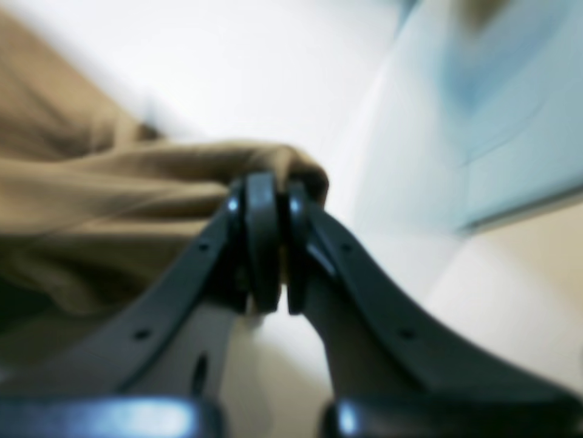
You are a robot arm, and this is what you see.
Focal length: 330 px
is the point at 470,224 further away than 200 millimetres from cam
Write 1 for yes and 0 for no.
1

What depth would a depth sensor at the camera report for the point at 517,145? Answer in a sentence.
It's 407 millimetres away.

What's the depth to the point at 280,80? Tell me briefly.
393 millimetres.

